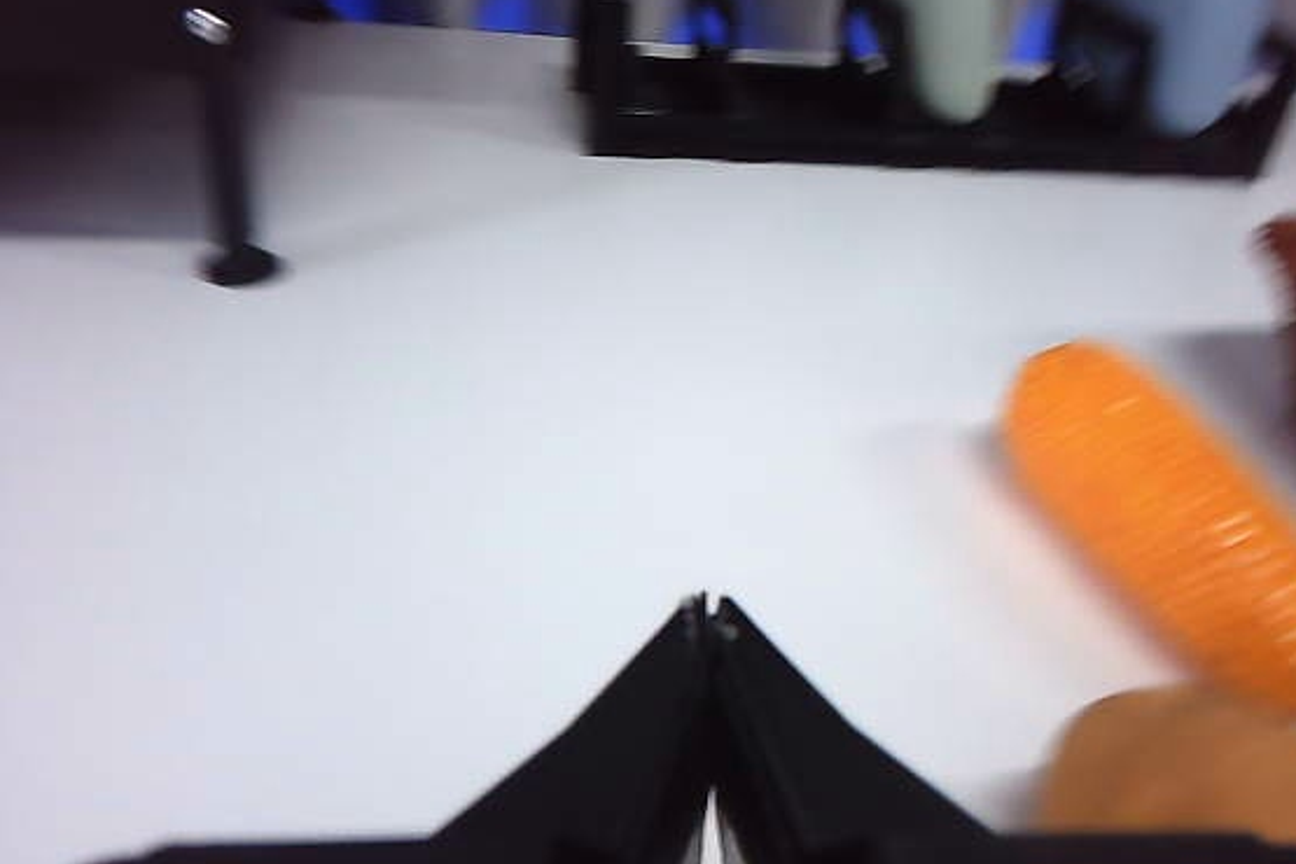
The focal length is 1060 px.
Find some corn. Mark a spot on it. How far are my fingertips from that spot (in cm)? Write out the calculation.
Where the fingertips would meet: at (708, 633), depth ≈ 13.3 cm
Corn: at (1185, 521), depth ≈ 28.4 cm
Forward = object depth - fingertip depth = 28.4 - 13.3 = 15.1 cm
Right of the fingertips ≈ 12.7 cm
Down from the fingertips ≈ 0.0 cm
Distance = √(forward² + right² + down²) = √(15.1² + 12.7² + 0.0²) = 19.7 cm
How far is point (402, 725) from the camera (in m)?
0.242
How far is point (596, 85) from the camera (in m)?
0.529
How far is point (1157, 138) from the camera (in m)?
0.605
